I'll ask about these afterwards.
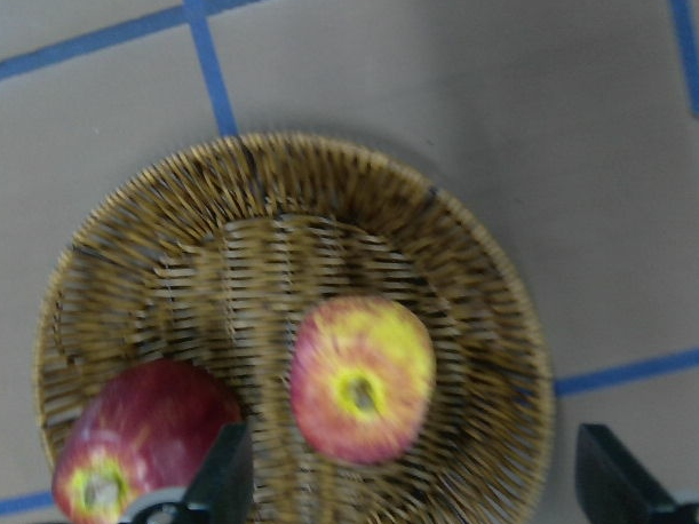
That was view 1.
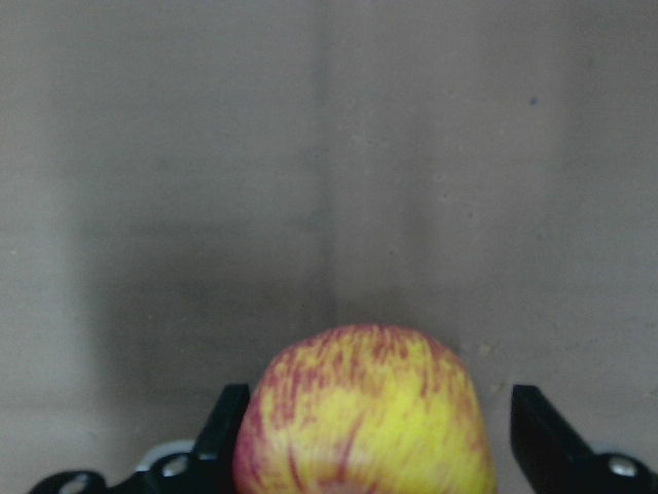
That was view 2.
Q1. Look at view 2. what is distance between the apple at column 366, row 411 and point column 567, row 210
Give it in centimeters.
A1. 9.0

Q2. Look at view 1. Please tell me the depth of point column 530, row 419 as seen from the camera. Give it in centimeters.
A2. 27.1

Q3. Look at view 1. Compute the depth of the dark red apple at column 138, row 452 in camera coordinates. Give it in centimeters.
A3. 24.9

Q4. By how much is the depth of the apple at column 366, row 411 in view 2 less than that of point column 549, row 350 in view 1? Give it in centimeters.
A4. 19.6

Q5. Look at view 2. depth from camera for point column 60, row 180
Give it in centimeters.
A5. 15.5

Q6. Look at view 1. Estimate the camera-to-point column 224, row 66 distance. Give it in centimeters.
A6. 29.8

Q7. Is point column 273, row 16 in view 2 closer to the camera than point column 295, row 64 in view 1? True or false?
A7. True.

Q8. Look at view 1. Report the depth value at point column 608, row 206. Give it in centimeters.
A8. 28.8

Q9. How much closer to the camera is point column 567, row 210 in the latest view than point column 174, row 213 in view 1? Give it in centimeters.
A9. 14.3

